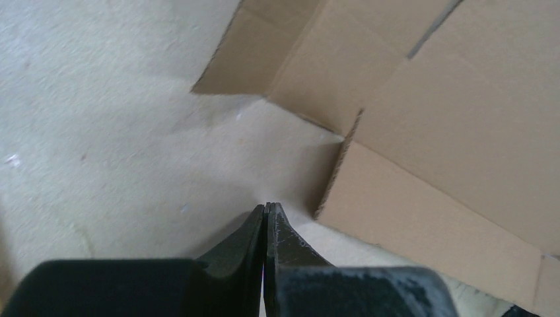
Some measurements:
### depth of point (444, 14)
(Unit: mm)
About 151mm

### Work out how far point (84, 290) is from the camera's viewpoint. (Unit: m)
About 0.031m

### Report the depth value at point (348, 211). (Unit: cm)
About 18.6cm

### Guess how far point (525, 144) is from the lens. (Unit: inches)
About 8.0in

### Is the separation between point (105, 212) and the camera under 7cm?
No

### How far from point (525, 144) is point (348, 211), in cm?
About 14.2cm

